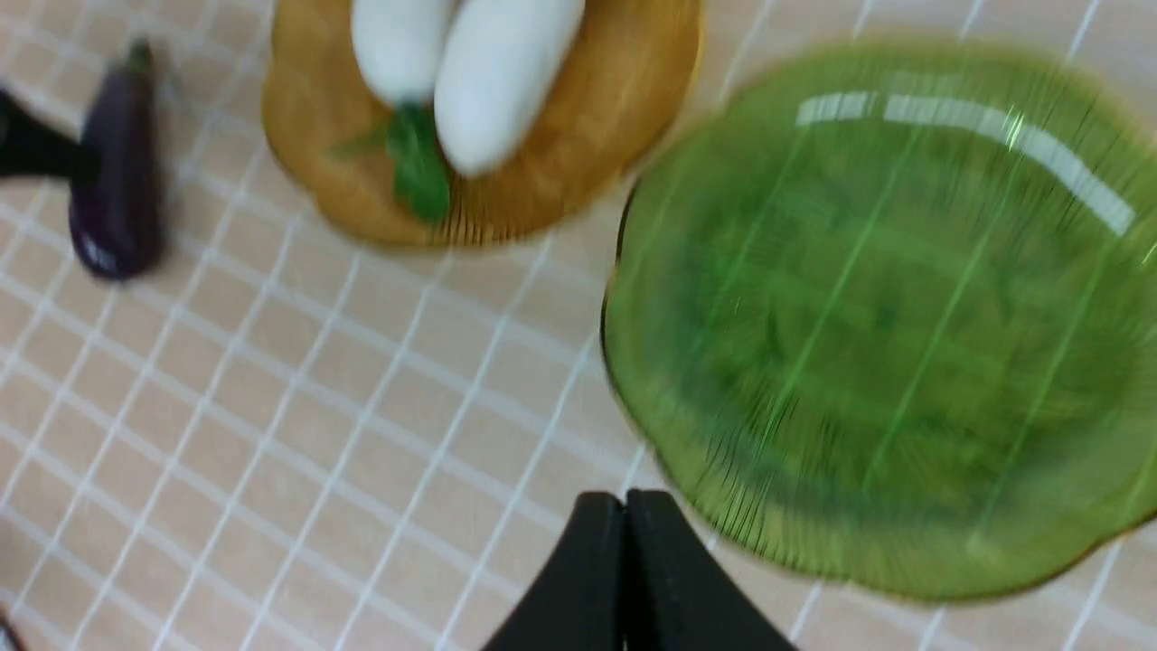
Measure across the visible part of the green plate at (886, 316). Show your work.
Real size: about 23.5 cm
Edges: (878, 39), (878, 591)
Size in pixels = 591 - 39 = 552 px
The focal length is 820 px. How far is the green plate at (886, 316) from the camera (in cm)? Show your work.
Distance = focal length * real size / size in pixels = 820 * 23.5 / 552 = 34.9 cm
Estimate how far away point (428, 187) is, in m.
0.433
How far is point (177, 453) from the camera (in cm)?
46.3
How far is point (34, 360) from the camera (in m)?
0.504
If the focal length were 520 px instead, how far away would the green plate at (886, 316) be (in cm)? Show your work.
Distance = focal length * real size / size in pixels = 520 * 23.5 / 552 = 22.1 cm
